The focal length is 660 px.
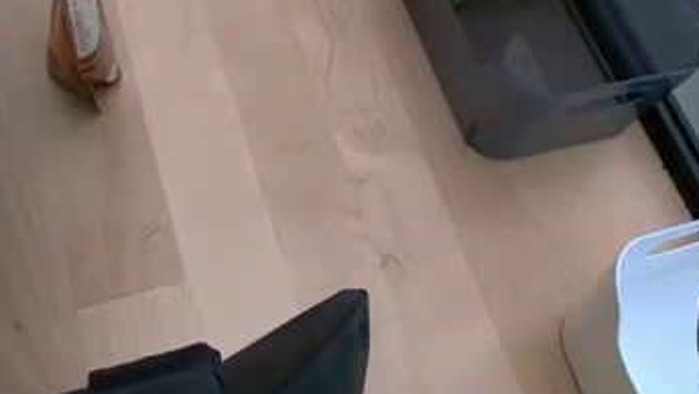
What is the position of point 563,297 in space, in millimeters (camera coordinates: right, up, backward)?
(120, -57, -354)

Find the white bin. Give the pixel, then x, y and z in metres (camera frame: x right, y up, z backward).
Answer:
[675,352], at (0.182, -0.088, -0.342)

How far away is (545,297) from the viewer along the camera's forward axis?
35.4 centimetres

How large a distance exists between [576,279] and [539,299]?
1.10 inches

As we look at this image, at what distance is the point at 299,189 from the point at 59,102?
0.423 feet

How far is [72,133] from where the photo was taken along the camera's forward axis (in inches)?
14.25

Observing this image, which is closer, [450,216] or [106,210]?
[106,210]

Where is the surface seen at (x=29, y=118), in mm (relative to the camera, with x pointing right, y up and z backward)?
(-157, 39, -363)

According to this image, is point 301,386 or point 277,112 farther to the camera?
point 277,112

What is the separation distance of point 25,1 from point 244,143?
0.469 ft

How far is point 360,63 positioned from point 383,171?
0.248ft

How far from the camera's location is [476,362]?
33.2 centimetres

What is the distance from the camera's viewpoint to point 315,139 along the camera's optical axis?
0.380 metres

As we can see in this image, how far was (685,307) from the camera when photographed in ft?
1.162

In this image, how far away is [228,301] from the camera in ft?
1.090

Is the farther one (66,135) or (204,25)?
(204,25)

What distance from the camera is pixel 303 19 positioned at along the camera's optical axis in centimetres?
41.8

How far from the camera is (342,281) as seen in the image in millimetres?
344
